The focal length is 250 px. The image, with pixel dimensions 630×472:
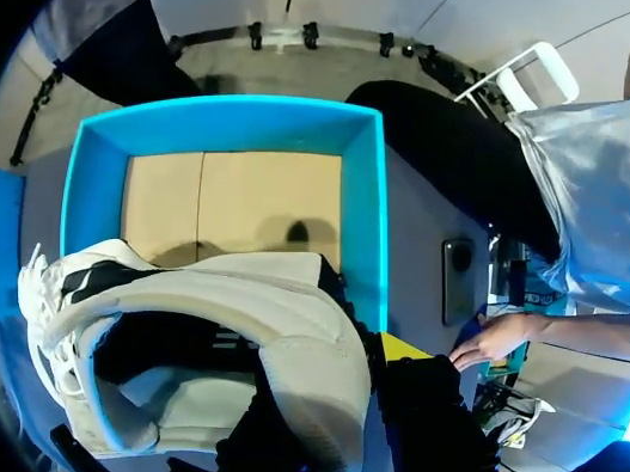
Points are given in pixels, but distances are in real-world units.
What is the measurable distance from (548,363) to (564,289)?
1543 mm

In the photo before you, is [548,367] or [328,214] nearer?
[328,214]

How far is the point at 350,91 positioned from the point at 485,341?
135.4 centimetres

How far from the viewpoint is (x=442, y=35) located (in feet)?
3.585

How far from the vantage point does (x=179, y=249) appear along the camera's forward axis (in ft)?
1.078

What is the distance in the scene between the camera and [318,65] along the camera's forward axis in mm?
1221

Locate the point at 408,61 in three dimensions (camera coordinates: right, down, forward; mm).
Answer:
(578, -1212, 1335)

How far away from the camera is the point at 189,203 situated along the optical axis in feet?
1.093

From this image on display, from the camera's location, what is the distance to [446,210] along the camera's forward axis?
40.7cm

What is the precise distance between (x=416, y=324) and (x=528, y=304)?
40.82 inches

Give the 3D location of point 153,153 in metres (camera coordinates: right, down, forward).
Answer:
(-0.256, -0.125, 0.318)

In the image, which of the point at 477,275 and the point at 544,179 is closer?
the point at 544,179

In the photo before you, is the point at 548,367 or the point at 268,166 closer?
the point at 268,166

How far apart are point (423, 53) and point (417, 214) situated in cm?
167.3

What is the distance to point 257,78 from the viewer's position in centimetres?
115.8

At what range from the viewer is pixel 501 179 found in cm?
31.4

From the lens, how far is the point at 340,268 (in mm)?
365
